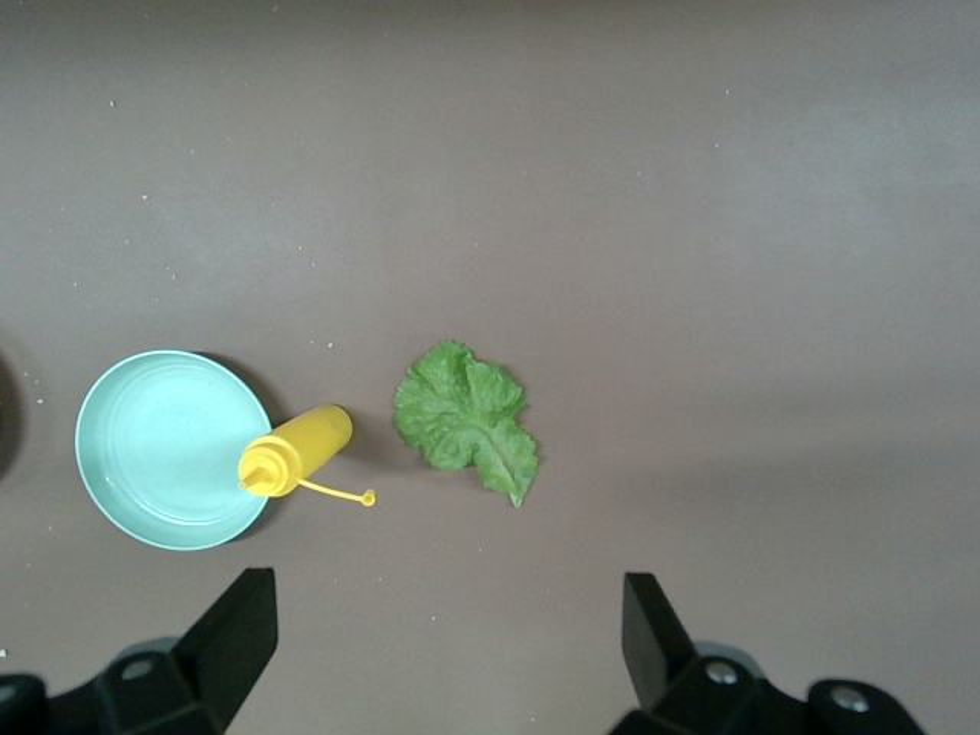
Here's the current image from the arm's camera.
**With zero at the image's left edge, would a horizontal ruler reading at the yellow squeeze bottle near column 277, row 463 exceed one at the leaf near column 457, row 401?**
No

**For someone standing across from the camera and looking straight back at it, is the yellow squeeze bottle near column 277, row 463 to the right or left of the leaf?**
Right

